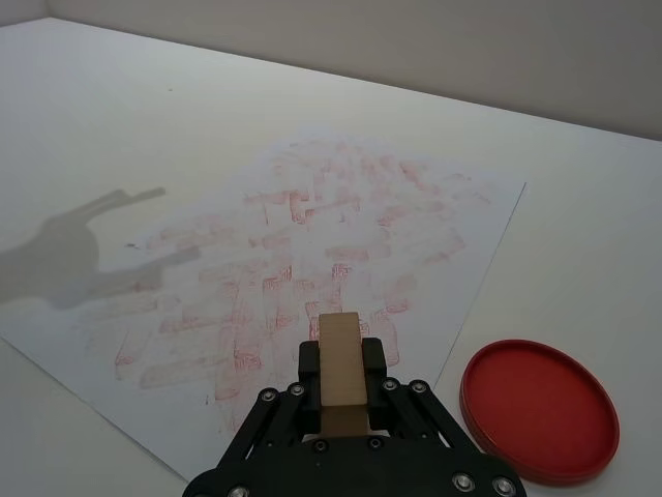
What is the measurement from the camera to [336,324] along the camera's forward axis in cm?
16.5

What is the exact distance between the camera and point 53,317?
0.700 ft

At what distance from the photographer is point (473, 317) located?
0.698 feet

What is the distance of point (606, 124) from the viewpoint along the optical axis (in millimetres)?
396

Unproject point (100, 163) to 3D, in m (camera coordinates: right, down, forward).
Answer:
(-0.192, -0.071, 0.333)

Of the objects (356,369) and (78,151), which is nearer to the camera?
(356,369)

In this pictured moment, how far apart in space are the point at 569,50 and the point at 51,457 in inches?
18.73

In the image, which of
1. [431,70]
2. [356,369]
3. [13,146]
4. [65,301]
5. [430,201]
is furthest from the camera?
[431,70]

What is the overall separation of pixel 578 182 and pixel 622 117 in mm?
138

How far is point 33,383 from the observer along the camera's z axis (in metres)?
0.183

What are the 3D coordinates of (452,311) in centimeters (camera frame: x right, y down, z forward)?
(6.3, 3.3, 21.6)

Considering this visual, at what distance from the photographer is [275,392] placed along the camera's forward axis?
143 millimetres

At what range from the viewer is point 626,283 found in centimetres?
23.2

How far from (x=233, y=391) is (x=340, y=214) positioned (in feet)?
0.461

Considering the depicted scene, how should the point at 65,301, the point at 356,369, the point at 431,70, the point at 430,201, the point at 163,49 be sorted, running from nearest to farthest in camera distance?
the point at 356,369 → the point at 65,301 → the point at 430,201 → the point at 431,70 → the point at 163,49

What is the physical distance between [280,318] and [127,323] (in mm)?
79

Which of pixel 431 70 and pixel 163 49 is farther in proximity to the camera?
pixel 163 49

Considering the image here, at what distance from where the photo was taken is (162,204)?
0.289m

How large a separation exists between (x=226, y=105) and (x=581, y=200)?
0.337 m

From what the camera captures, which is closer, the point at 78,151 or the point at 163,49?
the point at 78,151

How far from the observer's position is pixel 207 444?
6.35 inches

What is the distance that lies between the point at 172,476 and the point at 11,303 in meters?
0.145

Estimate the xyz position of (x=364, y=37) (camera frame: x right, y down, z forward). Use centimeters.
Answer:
(3.6, -24.1, 46.2)
